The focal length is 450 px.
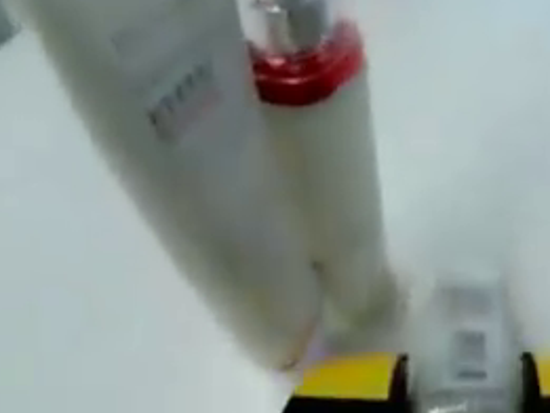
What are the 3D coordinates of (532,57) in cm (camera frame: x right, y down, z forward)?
(22.5, -13.5, 33.6)

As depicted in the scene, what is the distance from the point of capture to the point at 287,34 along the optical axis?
0.407ft

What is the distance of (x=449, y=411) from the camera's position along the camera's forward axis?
0.091 meters

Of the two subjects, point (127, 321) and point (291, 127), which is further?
point (127, 321)

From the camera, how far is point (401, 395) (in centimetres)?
9.4

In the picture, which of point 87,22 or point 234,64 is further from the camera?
point 234,64

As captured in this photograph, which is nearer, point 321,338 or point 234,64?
point 234,64

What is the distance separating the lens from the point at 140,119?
0.298 ft

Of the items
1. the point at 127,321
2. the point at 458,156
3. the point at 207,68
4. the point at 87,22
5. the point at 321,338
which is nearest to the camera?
the point at 87,22

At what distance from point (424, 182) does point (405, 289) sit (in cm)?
7.9

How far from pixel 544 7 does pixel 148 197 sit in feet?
1.675

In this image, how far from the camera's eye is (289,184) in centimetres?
14.4

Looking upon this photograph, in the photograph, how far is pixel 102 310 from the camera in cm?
25.2

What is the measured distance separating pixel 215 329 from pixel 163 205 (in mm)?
137

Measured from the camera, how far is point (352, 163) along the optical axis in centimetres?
15.2

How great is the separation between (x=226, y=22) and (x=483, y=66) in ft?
1.026

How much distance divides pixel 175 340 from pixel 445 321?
0.538 feet

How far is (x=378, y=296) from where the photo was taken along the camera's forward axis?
0.678ft

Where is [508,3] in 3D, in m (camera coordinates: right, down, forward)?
(0.261, -0.241, 0.432)

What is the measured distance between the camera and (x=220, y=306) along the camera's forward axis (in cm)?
13.5

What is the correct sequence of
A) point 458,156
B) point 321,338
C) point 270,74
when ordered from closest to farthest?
1. point 270,74
2. point 321,338
3. point 458,156

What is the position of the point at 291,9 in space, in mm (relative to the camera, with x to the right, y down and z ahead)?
(2, -56, 121)
